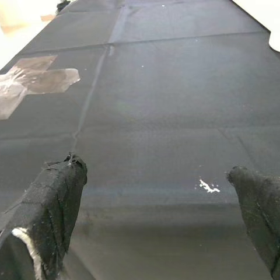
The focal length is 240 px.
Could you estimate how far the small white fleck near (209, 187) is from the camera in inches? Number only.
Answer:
6.9
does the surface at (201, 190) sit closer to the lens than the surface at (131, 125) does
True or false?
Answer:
true
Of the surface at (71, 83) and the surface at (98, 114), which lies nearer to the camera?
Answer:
surface at (98, 114)
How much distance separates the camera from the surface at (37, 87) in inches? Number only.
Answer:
12.5
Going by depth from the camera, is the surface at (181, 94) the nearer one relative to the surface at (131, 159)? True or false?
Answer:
false
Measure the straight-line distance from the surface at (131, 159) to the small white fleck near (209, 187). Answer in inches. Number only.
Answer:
2.7
